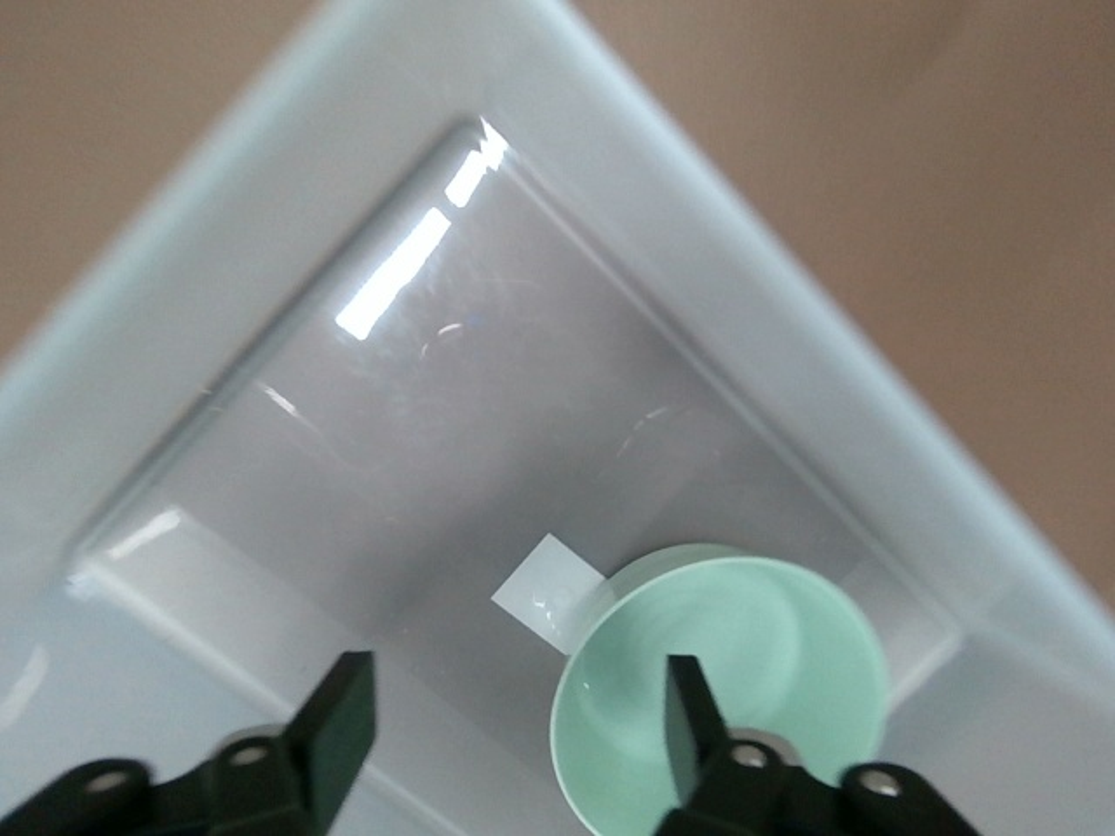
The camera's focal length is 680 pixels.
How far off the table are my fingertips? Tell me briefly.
The drop is 93 mm.

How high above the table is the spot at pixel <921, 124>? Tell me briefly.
It's 0 mm up.

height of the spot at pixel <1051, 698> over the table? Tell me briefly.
Its height is 33 mm.

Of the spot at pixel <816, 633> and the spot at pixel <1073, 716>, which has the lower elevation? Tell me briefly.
The spot at pixel <816, 633> is lower.

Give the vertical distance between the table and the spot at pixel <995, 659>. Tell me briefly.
It's 15 mm up.

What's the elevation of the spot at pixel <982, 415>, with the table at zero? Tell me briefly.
It's 0 mm up.

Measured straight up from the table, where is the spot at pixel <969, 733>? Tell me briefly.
Its height is 24 mm.

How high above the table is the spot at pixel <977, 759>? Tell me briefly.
It's 31 mm up.

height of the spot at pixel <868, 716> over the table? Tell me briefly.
Its height is 38 mm.

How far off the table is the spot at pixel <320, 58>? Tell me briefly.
Its height is 99 mm.

